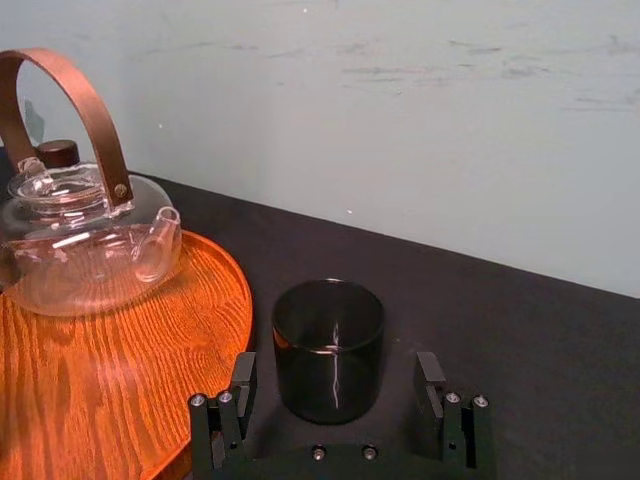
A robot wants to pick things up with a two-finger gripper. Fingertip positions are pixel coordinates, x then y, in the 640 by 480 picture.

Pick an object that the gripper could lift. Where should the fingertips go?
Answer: [[257, 350], [399, 351]]

